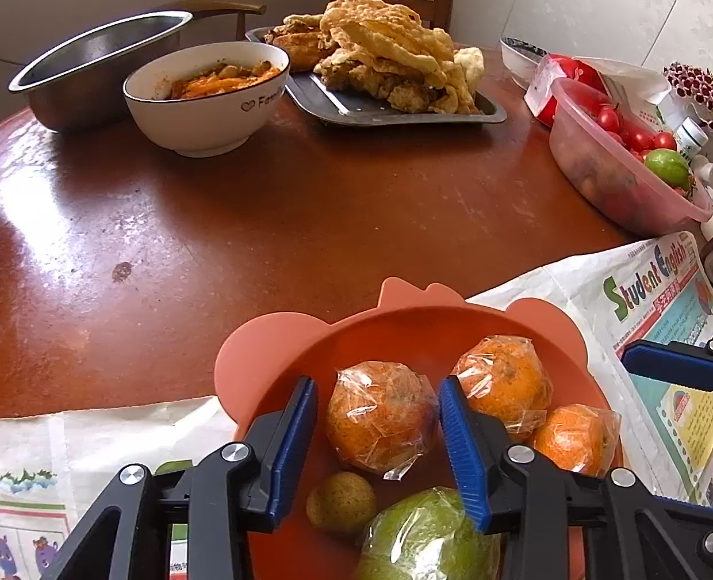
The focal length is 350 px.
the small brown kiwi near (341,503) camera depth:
98 mm
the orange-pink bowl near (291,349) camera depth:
121 mm
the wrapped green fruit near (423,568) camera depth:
70 mm
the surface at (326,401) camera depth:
126 mm
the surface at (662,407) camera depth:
157 mm
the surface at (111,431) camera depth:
109 mm
